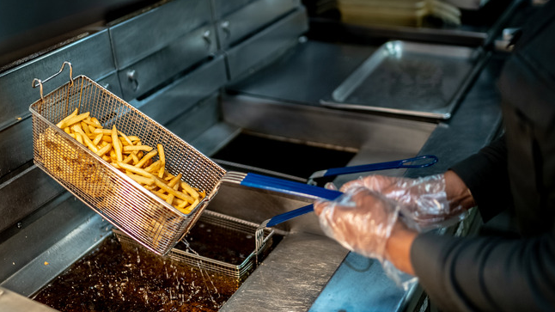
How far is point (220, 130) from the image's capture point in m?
2.33

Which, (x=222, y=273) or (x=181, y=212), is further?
(x=222, y=273)

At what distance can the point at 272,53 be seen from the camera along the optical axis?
266 cm

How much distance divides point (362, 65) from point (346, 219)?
1.46 meters

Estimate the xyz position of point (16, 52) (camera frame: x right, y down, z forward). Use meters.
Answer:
(-0.65, -0.26, 1.48)

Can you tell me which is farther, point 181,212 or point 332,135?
point 332,135

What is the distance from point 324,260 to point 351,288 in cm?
23

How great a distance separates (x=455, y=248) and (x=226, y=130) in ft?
4.68

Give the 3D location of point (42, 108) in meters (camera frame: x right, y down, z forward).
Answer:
(-0.57, -0.11, 1.44)

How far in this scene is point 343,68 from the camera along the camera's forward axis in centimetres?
258

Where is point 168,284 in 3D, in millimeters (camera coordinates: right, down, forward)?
(-286, 337, 1577)

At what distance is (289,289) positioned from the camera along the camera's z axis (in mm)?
1483

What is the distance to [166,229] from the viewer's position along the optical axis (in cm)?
135

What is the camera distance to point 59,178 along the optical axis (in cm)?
143

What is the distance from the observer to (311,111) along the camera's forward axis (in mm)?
2252

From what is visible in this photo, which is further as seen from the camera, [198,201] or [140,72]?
[140,72]

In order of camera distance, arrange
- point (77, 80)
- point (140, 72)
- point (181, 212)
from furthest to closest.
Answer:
1. point (140, 72)
2. point (77, 80)
3. point (181, 212)

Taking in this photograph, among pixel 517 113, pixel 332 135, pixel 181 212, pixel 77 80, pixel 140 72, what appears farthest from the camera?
pixel 332 135

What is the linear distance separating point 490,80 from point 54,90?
167 cm

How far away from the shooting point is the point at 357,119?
218cm

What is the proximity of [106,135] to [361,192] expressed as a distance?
0.64 meters

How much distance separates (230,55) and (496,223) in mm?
1185

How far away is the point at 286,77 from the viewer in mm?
2523
